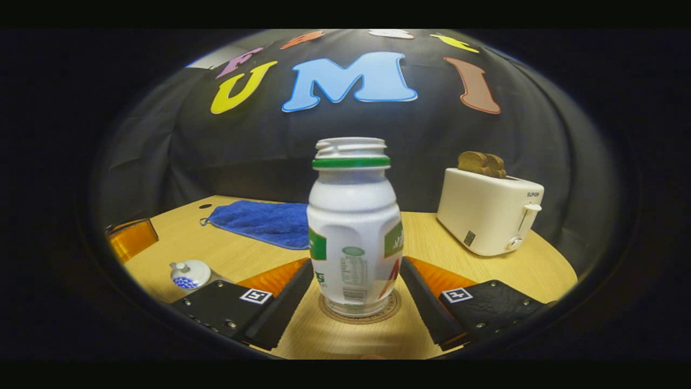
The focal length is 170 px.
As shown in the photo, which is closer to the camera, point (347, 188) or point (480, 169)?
point (347, 188)

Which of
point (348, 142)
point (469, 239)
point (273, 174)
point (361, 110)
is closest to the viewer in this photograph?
point (348, 142)

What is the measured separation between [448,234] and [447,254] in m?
0.09

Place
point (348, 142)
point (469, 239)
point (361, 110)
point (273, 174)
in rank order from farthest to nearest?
point (273, 174) → point (361, 110) → point (469, 239) → point (348, 142)

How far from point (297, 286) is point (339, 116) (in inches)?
16.63

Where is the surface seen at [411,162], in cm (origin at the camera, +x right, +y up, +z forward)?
(16.9, 13.1, 38.5)

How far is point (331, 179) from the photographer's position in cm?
9.0

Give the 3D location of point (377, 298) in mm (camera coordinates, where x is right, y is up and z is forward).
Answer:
(26, -84, 111)

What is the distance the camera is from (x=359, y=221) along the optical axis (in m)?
0.09

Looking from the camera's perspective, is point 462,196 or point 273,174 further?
point 273,174

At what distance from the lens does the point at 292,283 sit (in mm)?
95

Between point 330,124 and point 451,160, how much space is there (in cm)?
34.0

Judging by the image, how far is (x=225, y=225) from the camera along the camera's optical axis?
33.9cm

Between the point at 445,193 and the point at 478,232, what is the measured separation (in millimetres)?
158

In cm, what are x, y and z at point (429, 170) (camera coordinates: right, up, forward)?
(22.4, 11.0, 38.2)

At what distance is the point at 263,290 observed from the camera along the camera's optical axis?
81mm

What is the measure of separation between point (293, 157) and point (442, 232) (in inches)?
18.16

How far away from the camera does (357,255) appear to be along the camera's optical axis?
0.09 metres

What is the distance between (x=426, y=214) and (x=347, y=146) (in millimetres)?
432

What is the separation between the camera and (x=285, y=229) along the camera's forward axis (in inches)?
13.13

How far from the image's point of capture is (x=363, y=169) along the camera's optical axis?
0.08 m

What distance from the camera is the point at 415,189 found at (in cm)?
41.9
